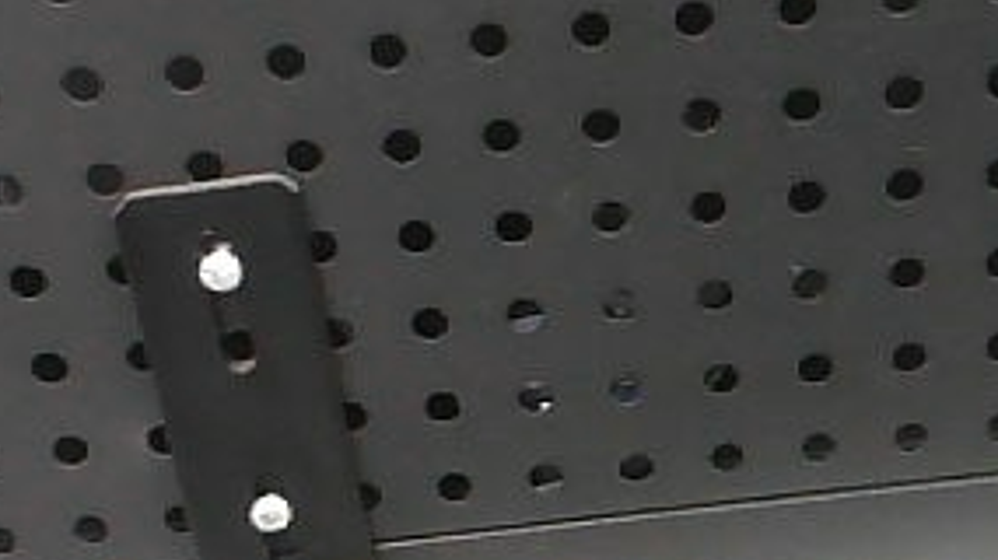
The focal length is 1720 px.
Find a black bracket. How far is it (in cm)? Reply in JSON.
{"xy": [229, 295], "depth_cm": 28.1}
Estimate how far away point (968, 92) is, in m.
0.274
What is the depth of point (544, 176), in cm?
27.8
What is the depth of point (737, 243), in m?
0.284
